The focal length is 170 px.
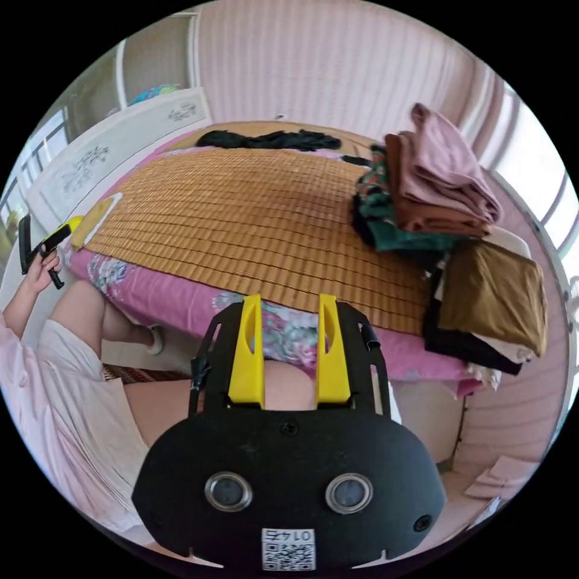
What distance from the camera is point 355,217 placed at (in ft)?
1.529

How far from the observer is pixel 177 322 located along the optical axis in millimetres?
326

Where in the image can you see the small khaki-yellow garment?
(96, 218)
